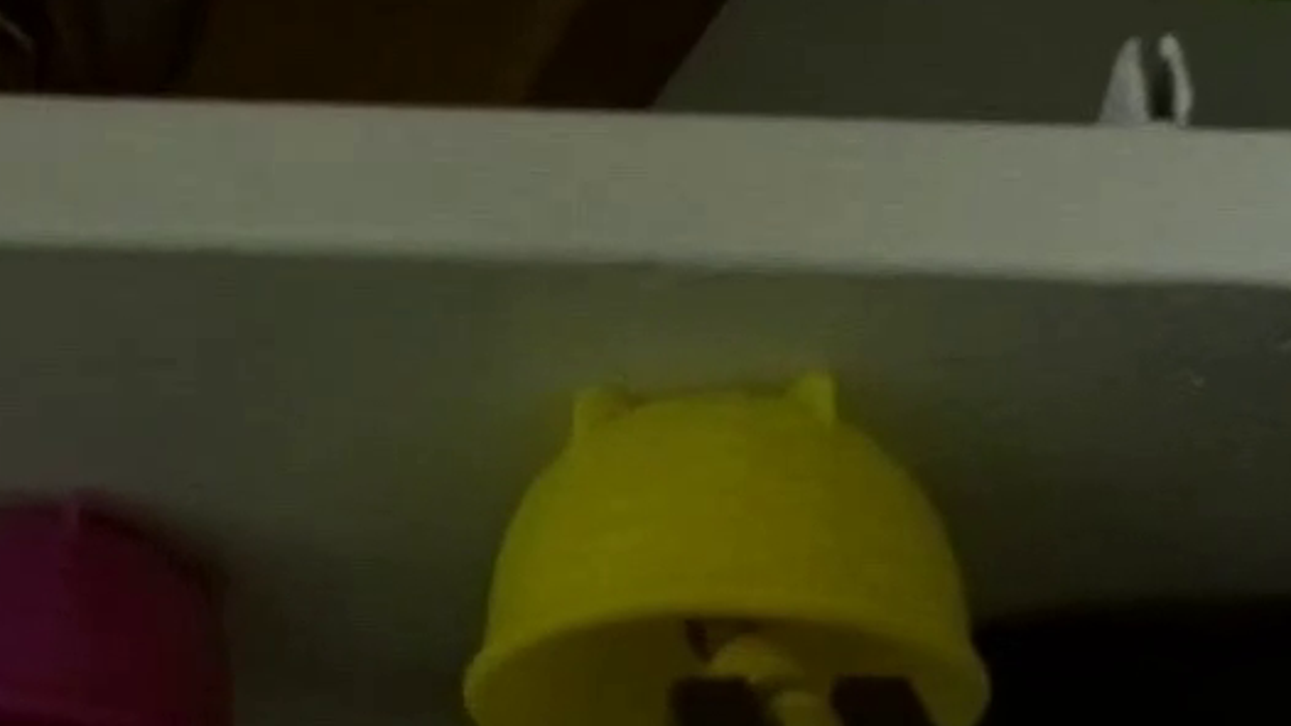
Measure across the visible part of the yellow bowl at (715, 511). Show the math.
Physical size ≈ 5.3 cm
Edge pixels: (487, 602), (959, 565)
Size in pixels = √((959 − 487)² + (602 − 565)²) = 473 px
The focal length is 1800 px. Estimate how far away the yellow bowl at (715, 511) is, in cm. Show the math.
Depth = focal length × physical size ÷ size in pixels = 1800 × 5.3 ÷ 473 = 20.2 cm
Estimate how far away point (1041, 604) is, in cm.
25.9
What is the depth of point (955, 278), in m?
0.194
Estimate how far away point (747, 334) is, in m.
0.203
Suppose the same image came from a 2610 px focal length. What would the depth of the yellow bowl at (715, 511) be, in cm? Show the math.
Depth = focal length × physical size ÷ size in pixels = 2610 × 5.3 ÷ 473 = 29.2 cm
